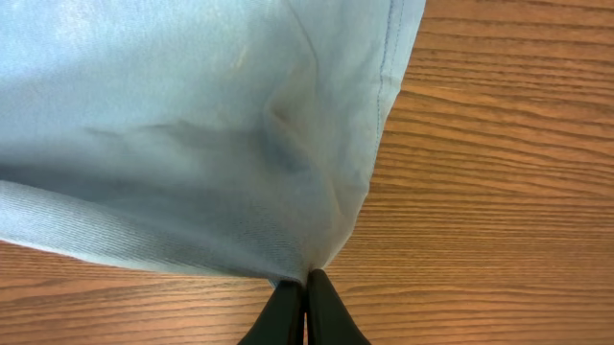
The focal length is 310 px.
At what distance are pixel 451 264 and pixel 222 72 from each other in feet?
0.77

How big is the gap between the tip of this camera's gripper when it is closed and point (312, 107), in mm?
127

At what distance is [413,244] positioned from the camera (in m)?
0.25

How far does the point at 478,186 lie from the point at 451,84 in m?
0.08

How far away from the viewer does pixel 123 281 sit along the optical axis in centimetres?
23.7

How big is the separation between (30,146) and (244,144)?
0.428 ft

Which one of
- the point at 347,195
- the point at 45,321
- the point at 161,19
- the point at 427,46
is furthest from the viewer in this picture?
the point at 45,321

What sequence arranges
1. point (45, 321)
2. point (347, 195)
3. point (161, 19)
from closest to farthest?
point (161, 19), point (347, 195), point (45, 321)

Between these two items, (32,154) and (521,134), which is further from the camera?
(521,134)

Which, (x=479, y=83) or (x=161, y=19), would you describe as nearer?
(x=161, y=19)

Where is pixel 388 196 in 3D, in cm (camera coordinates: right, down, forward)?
(6.2, 1.9, 23.1)

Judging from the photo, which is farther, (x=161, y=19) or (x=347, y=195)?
(x=347, y=195)

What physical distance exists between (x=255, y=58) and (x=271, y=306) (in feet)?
0.50

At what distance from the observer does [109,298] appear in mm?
241

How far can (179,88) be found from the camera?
0.19m

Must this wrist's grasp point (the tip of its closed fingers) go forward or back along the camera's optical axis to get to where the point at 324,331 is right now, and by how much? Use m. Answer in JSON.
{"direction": "back", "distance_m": 0.037}

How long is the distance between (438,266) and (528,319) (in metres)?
0.12

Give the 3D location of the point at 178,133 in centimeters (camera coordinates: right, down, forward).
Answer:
(-7.8, -2.4, 19.5)

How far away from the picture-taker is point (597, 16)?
0.648ft

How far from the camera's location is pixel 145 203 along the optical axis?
7.80 inches

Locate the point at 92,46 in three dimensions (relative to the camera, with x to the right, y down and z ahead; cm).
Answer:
(-12.0, -7.1, 17.4)

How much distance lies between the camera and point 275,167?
0.20m

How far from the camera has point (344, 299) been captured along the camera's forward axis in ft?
0.87

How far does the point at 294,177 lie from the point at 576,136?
0.695 ft

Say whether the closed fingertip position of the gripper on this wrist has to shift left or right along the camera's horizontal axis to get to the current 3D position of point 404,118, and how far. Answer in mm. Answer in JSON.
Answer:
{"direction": "right", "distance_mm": 68}

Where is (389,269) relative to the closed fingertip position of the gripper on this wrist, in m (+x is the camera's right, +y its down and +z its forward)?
(0.070, 0.047, 0.162)

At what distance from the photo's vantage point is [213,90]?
189mm
